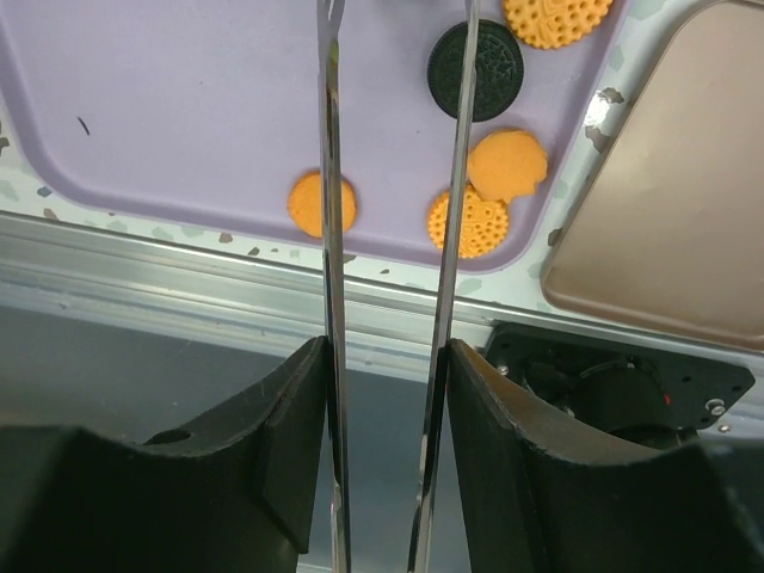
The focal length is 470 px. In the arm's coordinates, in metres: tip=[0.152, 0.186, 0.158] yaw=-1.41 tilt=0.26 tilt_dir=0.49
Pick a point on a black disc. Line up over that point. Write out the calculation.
Black disc: pixel (499, 60)
Where the gripper would land: (411, 170)
Gap right in the image ~ 0.040 m
Gap up in the image ~ 0.061 m
Image right, in the arm's axes = (cos(yaw), sin(yaw)) = (cos(-1.41), sin(-1.41)) = (0.160, -0.987)
Image up, in the arm's axes = (-sin(yaw), cos(yaw)) = (0.987, 0.160)
Move = gap right * image right + gap up * image up = 0.040 * (0.160, -0.987) + 0.061 * (0.987, 0.160) = (0.067, -0.030) m
New position = tip + move = (0.152, 0.186) + (0.067, -0.030) = (0.219, 0.156) m
Distance to move = sqrt(0.067**2 + (-0.030)**2) = 0.073 m
Lined up already (within 0.02 m)? 0.073 >= 0.02, so no
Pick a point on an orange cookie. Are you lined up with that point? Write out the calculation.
Orange cookie: pixel (306, 202)
Where the gripper would land: (411, 170)
Gap right in the image ~ -0.063 m
Gap up in the image ~ -0.019 m
Image right, in the arm's axes = (cos(yaw), sin(yaw)) = (cos(-1.41), sin(-1.41)) = (0.160, -0.987)
Image up, in the arm's axes = (-sin(yaw), cos(yaw)) = (0.987, 0.160)
Move = gap right * image right + gap up * image up = -0.063 * (0.160, -0.987) + (-0.019) * (0.987, 0.160) = (-0.029, 0.059) m
New position = tip + move = (0.152, 0.186) + (-0.029, 0.059) = (0.123, 0.245) m
Distance to move = sqrt((-0.029)**2 + 0.059**2) = 0.066 m
Lined up (within 0.02 m)? 0.066 >= 0.02, so no
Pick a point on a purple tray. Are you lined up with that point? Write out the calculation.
Purple tray: pixel (171, 110)
Where the gripper would land: (411, 170)
Gap right in the image ~ -0.135 m
Gap up in the image ~ 0.032 m
Image right, in the arm's axes = (cos(yaw), sin(yaw)) = (cos(-1.41), sin(-1.41)) = (0.160, -0.987)
Image up, in the arm's axes = (-sin(yaw), cos(yaw)) = (0.987, 0.160)
Move = gap right * image right + gap up * image up = -0.135 * (0.160, -0.987) + 0.032 * (0.987, 0.160) = (0.010, 0.138) m
New position = tip + move = (0.152, 0.186) + (0.010, 0.138) = (0.162, 0.324) m
Distance to move = sqrt(0.010**2 + 0.138**2) = 0.138 m
Lined up (within 0.02 m)? 0.138 >= 0.02, so no
